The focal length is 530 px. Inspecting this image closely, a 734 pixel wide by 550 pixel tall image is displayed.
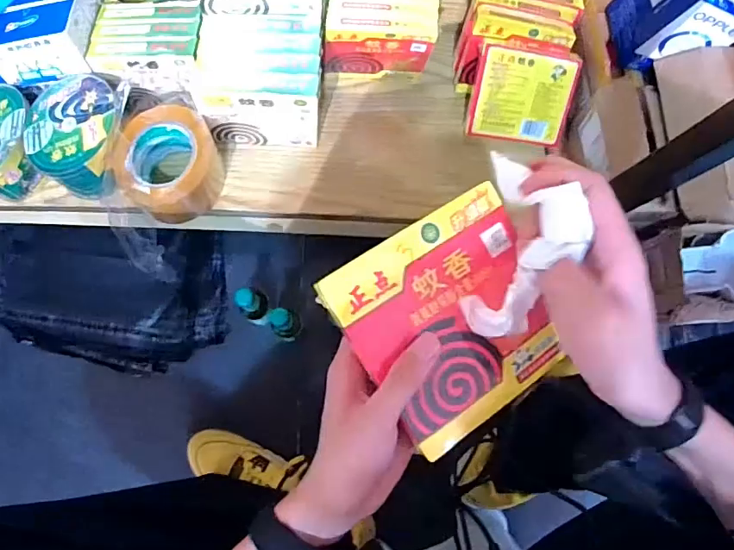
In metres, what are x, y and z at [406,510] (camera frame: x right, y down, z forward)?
(0.051, 0.330, 0.693)

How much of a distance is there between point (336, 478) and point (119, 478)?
481 mm

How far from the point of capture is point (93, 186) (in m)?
0.59

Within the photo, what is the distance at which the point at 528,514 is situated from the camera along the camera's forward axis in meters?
0.75

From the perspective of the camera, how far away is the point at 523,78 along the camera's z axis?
2.070 feet

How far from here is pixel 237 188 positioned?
663 mm

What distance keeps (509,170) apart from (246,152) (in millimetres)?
446

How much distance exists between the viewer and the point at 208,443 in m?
0.68

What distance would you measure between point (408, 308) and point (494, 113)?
43.9cm

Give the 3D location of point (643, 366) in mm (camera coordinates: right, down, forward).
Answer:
(153, 52, 264)

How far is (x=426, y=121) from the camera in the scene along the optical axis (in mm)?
696

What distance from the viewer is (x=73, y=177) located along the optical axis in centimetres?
57.1

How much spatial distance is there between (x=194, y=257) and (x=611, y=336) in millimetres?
628

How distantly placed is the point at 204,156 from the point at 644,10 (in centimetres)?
56.3

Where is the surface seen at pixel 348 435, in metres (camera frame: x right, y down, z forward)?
(-0.012, 0.095, 0.306)

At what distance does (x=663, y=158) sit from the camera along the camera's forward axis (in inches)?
16.41

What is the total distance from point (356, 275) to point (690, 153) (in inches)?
11.89

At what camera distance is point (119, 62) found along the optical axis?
54.2 cm
